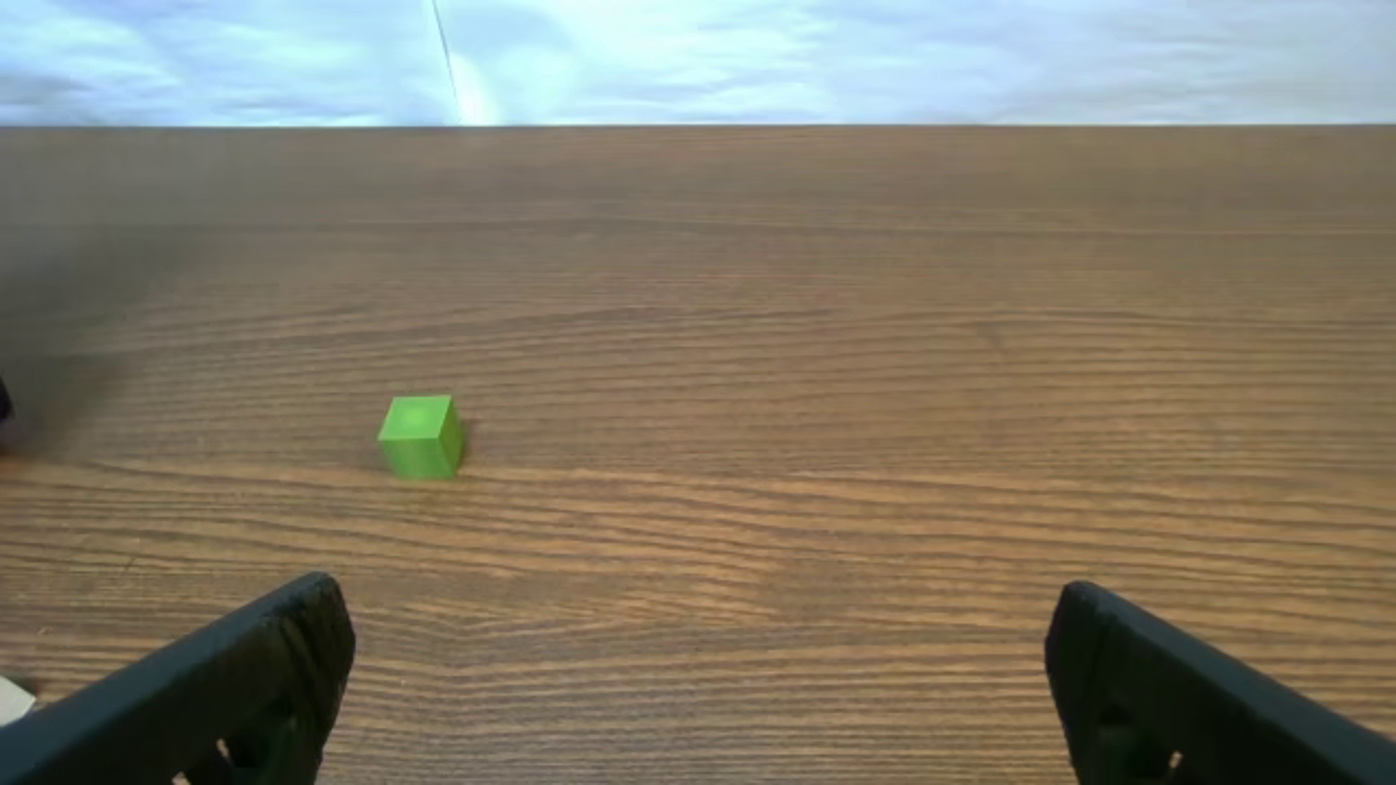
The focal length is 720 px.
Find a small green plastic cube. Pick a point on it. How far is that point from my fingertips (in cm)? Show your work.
Where the fingertips would meet: at (696, 619), depth ≈ 9.9 cm
Small green plastic cube: at (419, 437), depth ≈ 30.8 cm
Forward = object depth - fingertip depth = 30.8 - 9.9 = 20.9 cm
Right of the fingertips ≈ -11.9 cm
Down from the fingertips ≈ -1.4 cm
Straight-line distance = √(forward² + right² + down²) = √(20.9² + (-11.9)² + (-1.4)²) = 24.1 cm
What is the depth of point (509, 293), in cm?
42.5
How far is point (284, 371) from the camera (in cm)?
37.6
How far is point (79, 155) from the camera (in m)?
0.576
